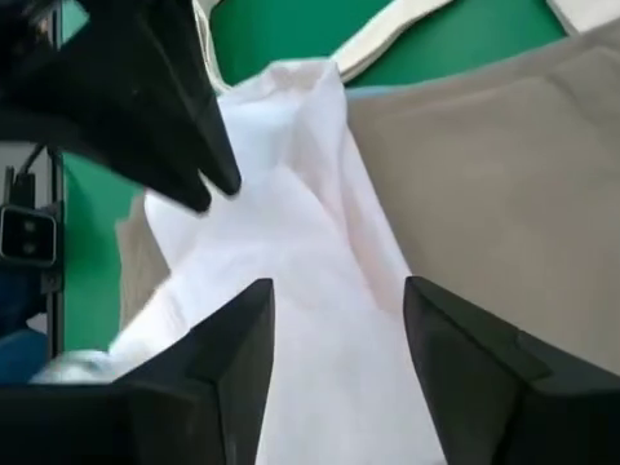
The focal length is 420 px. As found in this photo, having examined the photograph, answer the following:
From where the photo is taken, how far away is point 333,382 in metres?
0.164

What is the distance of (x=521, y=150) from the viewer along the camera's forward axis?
0.169m

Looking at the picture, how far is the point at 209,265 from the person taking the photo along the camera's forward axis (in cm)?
19.2

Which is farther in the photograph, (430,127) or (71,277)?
(71,277)

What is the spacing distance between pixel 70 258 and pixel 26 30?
265 millimetres

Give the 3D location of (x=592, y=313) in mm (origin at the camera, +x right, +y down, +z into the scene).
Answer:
(98, 28, 148)

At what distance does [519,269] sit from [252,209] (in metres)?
0.111

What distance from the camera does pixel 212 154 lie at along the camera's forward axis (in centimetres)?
13.9

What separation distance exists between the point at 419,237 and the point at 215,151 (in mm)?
89

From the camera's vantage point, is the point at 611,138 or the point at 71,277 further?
the point at 71,277

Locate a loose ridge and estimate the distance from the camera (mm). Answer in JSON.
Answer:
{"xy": [299, 118], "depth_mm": 183}

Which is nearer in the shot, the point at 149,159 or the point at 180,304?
the point at 149,159

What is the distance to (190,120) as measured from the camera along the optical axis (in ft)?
0.424

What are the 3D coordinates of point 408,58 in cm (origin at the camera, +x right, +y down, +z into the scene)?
(6.3, -11.1, 26.9)

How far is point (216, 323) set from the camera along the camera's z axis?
77mm

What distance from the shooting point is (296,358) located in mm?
171

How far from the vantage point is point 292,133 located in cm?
18.6

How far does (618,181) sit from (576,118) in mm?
28
